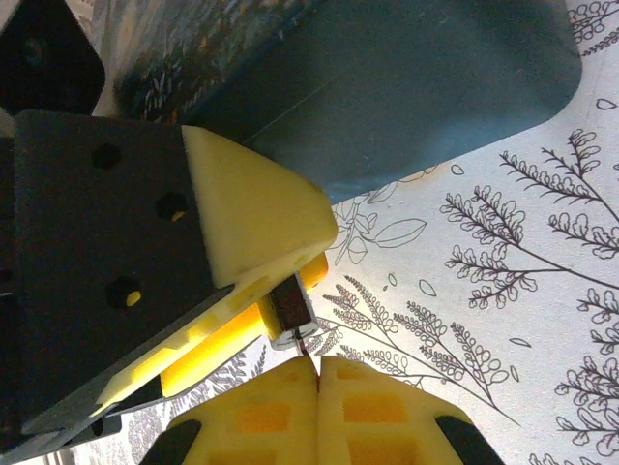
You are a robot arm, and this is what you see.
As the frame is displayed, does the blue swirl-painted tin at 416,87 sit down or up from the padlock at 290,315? Up.
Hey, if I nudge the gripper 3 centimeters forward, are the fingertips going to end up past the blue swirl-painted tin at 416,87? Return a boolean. True
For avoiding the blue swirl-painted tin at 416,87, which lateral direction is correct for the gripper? Left.
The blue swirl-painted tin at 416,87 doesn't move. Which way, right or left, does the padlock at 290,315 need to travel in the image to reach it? Right.
